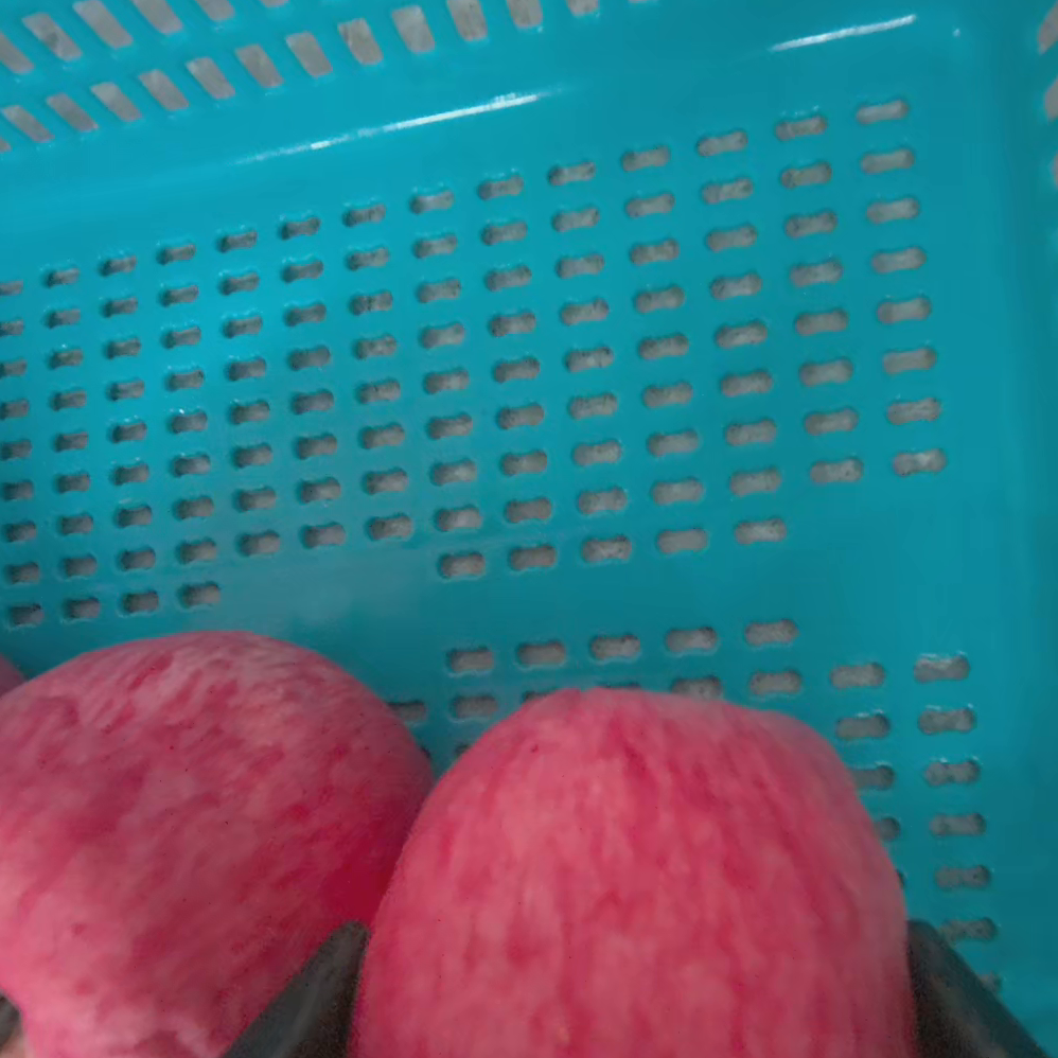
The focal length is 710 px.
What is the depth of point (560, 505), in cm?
14.9
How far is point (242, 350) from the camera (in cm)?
16.2
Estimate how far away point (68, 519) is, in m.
0.169
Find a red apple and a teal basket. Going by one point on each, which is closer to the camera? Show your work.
Red apple: pixel (632, 973), depth ~ 6.7 cm
Teal basket: pixel (965, 315), depth ~ 13.7 cm
Comparison: 6.7 < 13.7
Closer: red apple
